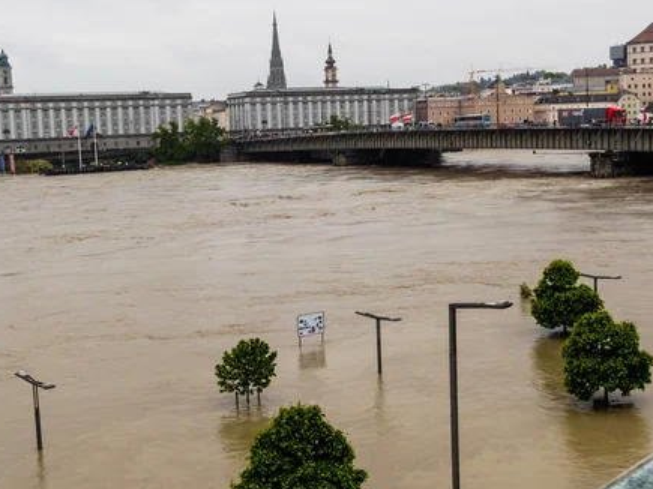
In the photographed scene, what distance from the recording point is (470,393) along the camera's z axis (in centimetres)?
2126

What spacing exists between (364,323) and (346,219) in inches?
1250

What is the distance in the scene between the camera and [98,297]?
116ft

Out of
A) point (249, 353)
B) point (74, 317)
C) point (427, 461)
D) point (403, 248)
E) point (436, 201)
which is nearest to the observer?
point (427, 461)

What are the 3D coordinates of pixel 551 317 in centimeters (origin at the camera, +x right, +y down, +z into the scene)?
(529, 171, 2600)

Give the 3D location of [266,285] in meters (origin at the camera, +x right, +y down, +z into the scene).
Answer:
(-1.99, 1.37, 36.84)

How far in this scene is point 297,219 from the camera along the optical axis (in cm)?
6157

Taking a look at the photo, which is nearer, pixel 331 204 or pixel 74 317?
pixel 74 317

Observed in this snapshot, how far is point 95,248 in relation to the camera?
50.8 metres

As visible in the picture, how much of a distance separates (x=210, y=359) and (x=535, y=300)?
8.10 m

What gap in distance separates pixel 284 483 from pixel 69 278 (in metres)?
28.4

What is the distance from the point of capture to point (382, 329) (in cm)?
2783

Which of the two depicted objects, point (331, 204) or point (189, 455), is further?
point (331, 204)

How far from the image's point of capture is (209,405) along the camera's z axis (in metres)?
21.3

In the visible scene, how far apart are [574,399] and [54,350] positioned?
43.1 ft

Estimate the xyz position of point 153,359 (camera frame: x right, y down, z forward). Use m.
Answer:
(-4.00, 2.66, 25.75)

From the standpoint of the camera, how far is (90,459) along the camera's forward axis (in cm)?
1819

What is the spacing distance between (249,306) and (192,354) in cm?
656

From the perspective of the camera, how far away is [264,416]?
805 inches

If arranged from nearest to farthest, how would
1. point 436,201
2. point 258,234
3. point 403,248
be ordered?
point 403,248 → point 258,234 → point 436,201

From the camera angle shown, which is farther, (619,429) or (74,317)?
(74,317)

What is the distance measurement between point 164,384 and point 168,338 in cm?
515

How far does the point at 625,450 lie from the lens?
17.5 m
